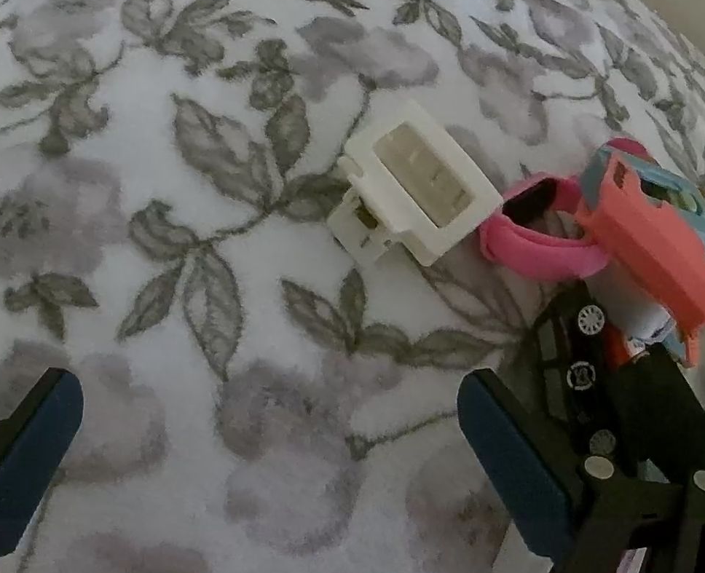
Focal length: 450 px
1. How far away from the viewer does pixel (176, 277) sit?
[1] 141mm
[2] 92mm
[1] 141mm
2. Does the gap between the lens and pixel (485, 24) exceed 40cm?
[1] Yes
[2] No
[2] No
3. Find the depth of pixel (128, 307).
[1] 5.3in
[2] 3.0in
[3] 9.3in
[1] 5.3in
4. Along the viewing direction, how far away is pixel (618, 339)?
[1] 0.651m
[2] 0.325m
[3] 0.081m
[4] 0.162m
[4] 0.162m
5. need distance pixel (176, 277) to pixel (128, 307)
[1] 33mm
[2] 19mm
[2] 19mm
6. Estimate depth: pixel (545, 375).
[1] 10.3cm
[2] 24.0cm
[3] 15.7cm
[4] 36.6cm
[3] 15.7cm
